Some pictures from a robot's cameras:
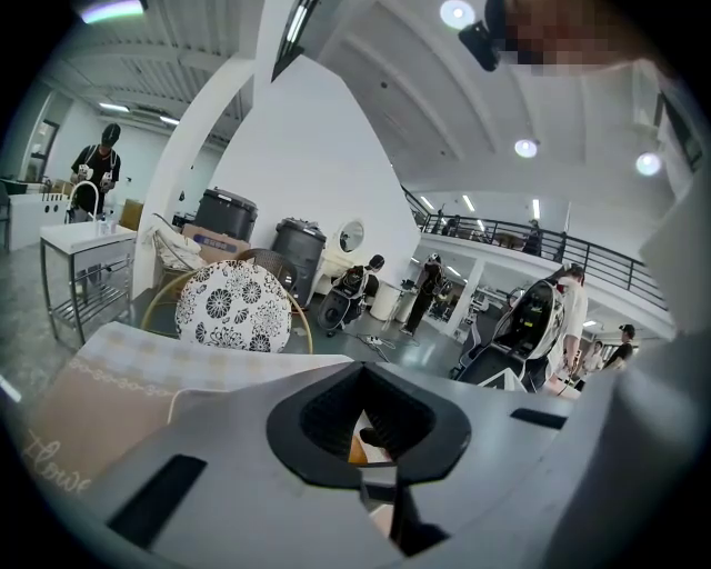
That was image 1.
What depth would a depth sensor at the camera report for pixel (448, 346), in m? approximately 3.35 m
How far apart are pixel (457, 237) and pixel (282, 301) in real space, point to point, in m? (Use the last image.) approximately 5.96 m
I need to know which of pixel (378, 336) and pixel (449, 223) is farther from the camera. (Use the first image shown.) pixel (449, 223)
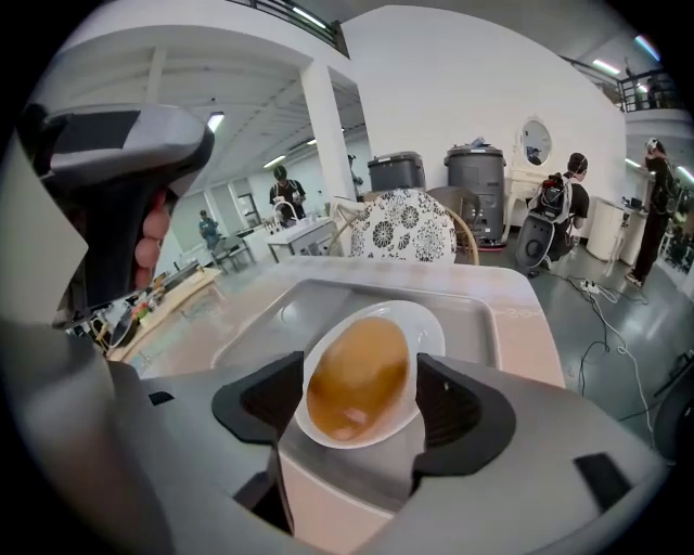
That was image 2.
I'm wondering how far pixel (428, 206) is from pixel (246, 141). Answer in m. approximately 4.35 m
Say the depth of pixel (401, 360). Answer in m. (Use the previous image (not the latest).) approximately 1.95 m
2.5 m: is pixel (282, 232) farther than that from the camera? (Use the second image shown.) no
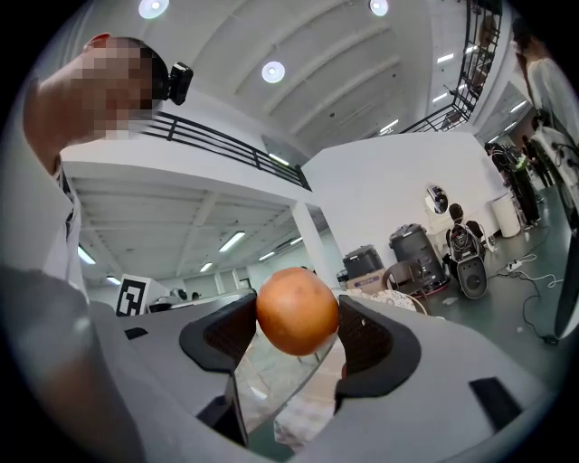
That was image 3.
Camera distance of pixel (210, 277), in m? approximately 5.14 m
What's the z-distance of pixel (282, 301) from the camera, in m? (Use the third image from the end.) approximately 0.57 m
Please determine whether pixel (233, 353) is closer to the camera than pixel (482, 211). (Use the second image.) yes
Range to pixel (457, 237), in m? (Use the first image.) approximately 5.05 m
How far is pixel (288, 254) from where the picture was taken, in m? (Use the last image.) approximately 6.03 m
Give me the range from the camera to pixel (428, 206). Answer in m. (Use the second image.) approximately 0.49 m
